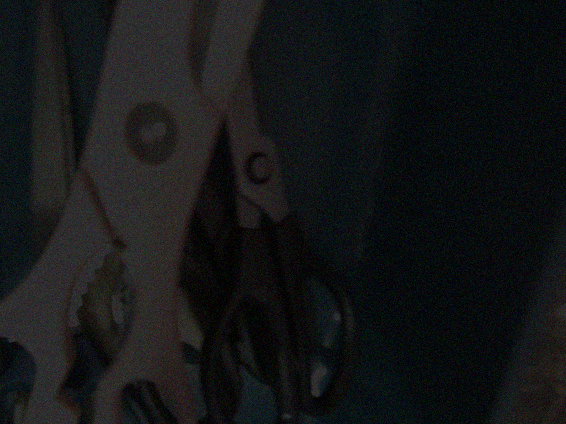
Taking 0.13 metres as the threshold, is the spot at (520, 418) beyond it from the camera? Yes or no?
Yes
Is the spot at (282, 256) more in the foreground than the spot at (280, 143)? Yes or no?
Yes
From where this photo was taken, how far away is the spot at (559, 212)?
Estimated at 0.100 metres.
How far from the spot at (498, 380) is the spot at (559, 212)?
About 0.041 metres.
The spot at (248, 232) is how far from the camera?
0.114 metres.
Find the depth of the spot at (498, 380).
Its depth is about 0.106 metres.
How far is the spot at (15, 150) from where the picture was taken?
The spot at (15, 150) sits about 0.111 metres away.
